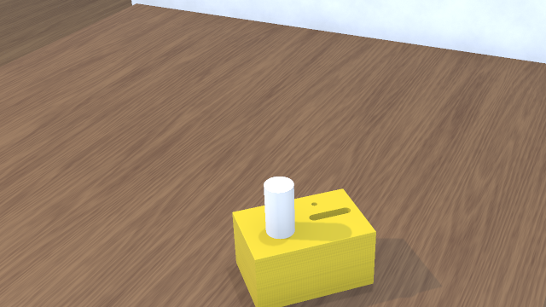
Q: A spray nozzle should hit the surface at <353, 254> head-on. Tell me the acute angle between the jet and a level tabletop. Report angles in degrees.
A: 0 deg
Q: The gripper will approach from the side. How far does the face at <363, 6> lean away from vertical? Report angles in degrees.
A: 0 deg
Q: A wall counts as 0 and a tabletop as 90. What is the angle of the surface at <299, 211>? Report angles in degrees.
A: 90 deg
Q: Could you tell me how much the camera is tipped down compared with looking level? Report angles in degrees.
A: 30 deg
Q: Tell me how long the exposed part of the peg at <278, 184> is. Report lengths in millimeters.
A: 47 mm
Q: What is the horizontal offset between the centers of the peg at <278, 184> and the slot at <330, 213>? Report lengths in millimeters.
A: 50 mm
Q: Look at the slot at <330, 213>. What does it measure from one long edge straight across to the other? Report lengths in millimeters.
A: 9 mm
